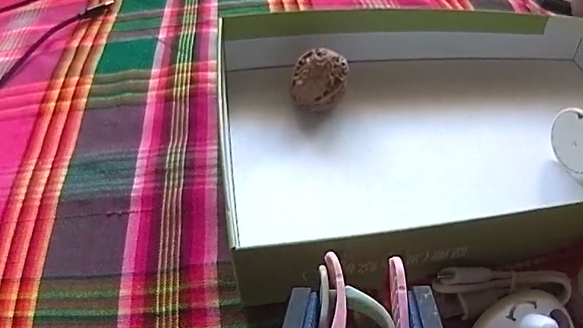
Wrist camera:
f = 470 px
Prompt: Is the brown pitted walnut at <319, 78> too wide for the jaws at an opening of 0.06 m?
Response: no

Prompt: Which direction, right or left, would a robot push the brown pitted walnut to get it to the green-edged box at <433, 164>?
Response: right

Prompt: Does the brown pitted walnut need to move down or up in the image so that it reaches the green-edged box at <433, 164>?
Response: down

